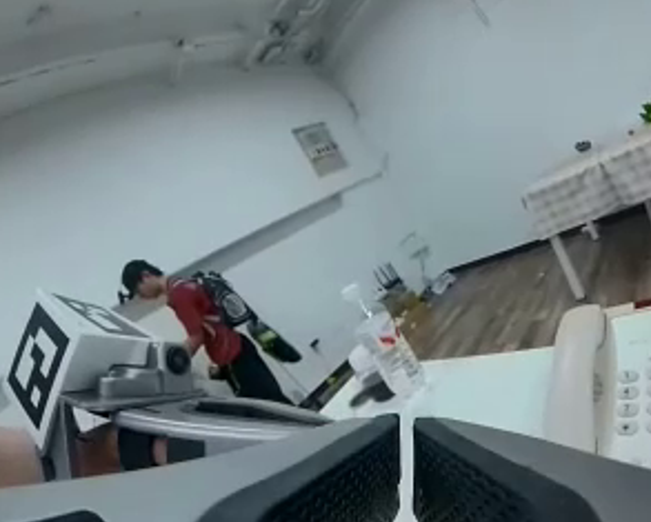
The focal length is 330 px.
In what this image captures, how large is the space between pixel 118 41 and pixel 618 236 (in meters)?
3.951

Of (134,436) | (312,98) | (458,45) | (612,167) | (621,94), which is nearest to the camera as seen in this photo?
(134,436)

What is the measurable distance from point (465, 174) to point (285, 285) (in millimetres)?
1951

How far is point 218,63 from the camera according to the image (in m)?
2.932

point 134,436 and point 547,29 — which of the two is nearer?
point 134,436

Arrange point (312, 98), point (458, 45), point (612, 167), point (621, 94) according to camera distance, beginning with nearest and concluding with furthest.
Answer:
point (612, 167), point (621, 94), point (458, 45), point (312, 98)

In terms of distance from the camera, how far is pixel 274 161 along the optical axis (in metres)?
2.970

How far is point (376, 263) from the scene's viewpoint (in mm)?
3264

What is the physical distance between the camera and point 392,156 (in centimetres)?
347.5

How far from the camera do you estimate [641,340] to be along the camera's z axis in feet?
0.814

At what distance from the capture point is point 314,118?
10.848ft

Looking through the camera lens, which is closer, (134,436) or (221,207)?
(134,436)

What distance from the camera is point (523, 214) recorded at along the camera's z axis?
2696 mm

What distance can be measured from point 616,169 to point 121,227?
301.0cm

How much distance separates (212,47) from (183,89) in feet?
1.538

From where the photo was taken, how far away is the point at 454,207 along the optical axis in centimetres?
318.7

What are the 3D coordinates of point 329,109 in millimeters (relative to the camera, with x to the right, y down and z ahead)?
(3, -1615, 3446)

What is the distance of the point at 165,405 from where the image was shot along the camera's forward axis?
180mm

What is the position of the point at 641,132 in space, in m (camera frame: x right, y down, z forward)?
(1.698, -0.727, 1.257)

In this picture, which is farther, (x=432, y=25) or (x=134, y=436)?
(x=432, y=25)

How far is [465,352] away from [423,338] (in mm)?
608

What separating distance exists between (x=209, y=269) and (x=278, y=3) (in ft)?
7.370

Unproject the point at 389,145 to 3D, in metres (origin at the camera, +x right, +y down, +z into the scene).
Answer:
(0.661, -1.247, 3.443)
